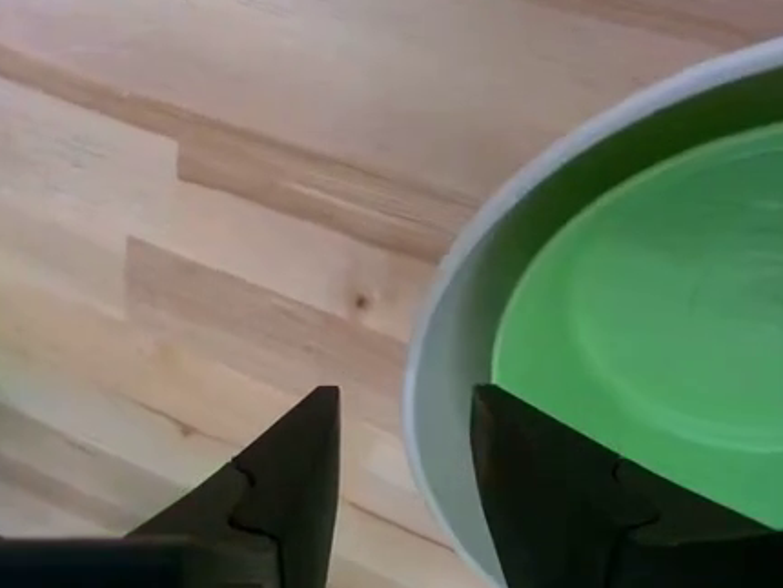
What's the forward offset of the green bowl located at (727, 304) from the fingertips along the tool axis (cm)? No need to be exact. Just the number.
6
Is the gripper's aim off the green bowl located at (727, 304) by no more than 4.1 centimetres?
No.
